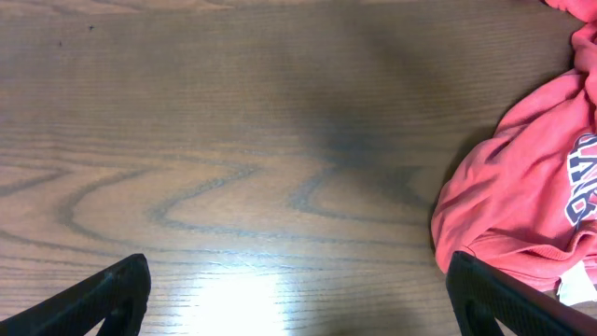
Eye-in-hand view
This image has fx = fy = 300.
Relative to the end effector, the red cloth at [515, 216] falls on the right.
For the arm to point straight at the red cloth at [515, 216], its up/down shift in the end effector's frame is 0.085m down.
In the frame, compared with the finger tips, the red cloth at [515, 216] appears higher.
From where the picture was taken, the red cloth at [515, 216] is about 0.275m away.
